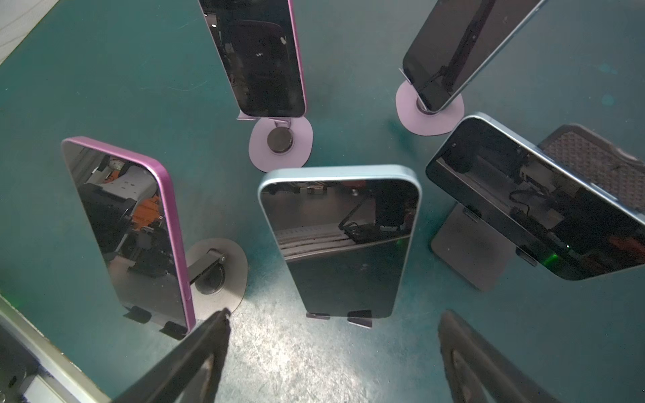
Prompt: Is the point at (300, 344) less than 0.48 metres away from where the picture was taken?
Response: yes

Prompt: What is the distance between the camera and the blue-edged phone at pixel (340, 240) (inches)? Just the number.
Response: 4.7

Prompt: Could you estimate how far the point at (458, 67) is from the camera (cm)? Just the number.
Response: 20.0

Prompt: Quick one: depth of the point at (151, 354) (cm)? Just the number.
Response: 24.4

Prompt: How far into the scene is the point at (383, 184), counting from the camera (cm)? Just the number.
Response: 9.2

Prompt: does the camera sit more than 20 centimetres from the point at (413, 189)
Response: no

